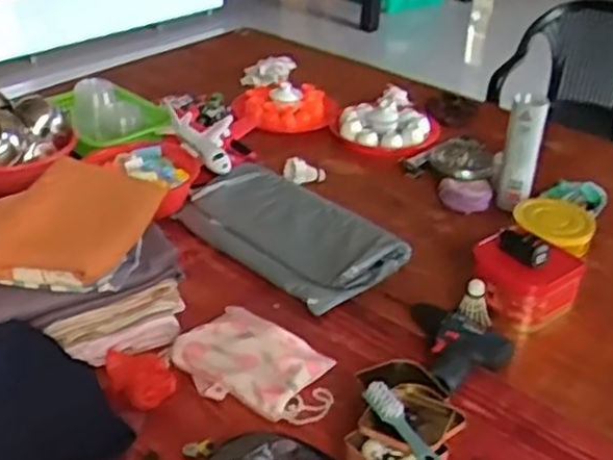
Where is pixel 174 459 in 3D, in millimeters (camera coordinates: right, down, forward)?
(-169, 294, 992)

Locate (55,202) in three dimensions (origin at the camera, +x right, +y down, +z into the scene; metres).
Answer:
(-0.353, -0.039, 1.088)

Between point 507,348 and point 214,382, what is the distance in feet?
1.452

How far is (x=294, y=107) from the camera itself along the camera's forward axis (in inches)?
71.77

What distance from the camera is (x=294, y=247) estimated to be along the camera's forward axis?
143.9cm

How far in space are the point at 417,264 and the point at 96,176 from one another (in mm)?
653

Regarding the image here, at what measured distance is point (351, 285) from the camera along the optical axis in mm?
1283

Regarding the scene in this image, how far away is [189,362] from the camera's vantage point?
113.2 cm

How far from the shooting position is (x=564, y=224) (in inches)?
53.70

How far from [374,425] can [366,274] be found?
14.14 inches

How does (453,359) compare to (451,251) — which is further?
(451,251)

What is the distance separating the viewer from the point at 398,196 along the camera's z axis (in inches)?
65.52

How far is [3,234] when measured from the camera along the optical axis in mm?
1091

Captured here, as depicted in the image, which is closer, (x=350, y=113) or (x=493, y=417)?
(x=493, y=417)

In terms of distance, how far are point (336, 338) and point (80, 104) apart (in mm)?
861

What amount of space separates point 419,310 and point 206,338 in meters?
0.340

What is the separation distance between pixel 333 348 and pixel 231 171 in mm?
500

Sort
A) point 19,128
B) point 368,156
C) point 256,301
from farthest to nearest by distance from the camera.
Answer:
point 368,156 > point 19,128 > point 256,301

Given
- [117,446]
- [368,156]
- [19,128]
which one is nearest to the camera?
[117,446]

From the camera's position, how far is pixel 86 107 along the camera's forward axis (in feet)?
5.628

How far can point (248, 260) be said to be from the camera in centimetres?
140.1

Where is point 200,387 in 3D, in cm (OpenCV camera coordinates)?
(-15.2, 22.6, 111.4)
